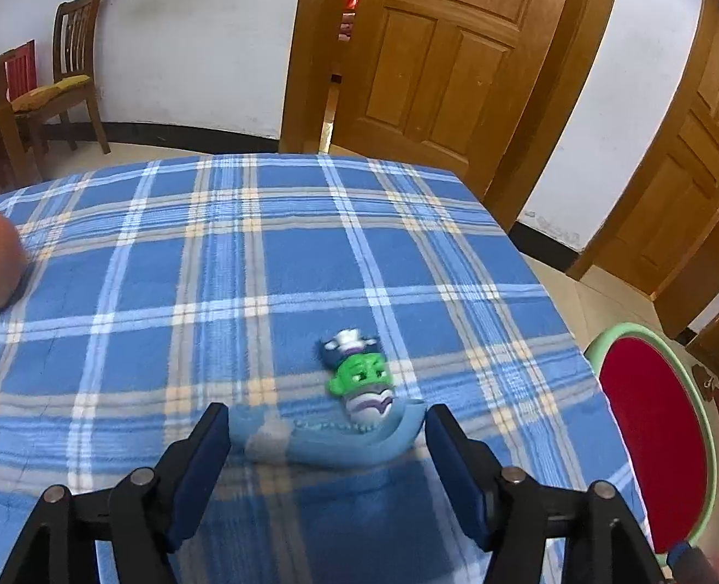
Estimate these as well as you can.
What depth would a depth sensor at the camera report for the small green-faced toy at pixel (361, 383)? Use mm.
Its depth is about 131 mm.

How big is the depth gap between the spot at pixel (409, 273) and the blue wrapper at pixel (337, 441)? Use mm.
Around 97 mm deeper.

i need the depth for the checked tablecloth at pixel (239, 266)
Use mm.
That's 181 mm.

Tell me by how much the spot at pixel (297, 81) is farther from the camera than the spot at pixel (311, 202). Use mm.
I'd say 805 mm.

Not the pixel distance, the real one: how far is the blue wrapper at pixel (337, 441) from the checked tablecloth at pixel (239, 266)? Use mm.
About 114 mm.

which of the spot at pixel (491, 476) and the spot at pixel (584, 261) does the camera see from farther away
That's the spot at pixel (584, 261).

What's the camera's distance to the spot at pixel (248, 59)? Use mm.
1001 mm from the camera.

